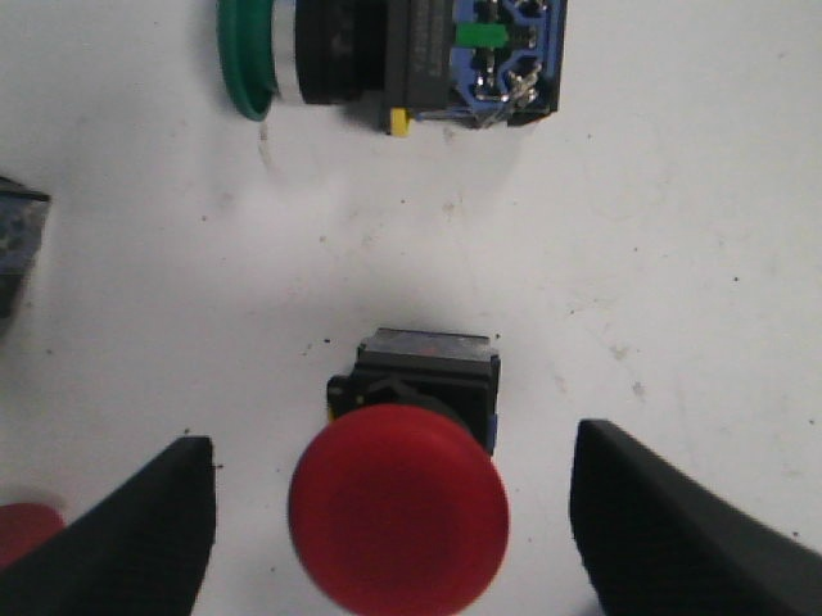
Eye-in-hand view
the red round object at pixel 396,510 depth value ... 10.6 cm
